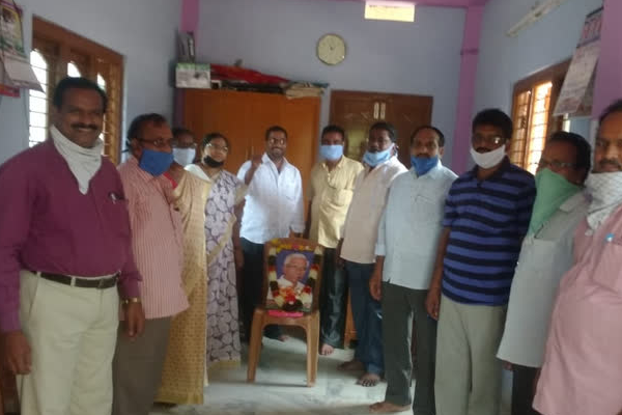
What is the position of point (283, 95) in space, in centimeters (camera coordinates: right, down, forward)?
(-23, -96, 470)

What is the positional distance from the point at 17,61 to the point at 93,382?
1.41m

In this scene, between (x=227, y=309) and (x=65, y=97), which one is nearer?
(x=65, y=97)

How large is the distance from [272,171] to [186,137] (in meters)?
0.94

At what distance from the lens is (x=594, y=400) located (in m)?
1.33

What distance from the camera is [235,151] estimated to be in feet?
15.7

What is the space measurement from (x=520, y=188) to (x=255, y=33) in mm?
3565

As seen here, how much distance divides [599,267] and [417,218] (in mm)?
1201

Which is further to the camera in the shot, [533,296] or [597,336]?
[533,296]

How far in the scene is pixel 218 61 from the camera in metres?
5.02

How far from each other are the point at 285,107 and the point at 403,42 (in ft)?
4.15

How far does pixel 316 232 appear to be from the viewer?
12.5 feet

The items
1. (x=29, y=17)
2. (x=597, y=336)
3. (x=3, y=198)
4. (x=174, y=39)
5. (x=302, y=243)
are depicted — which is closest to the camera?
(x=597, y=336)

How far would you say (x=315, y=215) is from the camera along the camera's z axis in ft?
12.5

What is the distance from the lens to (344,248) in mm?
3198

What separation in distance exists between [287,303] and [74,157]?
1.68m

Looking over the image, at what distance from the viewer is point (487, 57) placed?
14.7ft

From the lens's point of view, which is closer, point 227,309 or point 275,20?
point 227,309

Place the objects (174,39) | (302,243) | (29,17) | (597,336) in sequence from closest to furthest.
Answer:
(597,336) → (29,17) → (302,243) → (174,39)

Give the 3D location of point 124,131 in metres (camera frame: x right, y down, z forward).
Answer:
(-1.31, -0.54, 3.91)

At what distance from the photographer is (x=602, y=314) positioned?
1309mm

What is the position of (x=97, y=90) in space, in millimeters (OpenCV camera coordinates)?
(-684, -375, 1793)

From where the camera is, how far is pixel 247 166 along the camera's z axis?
155 inches
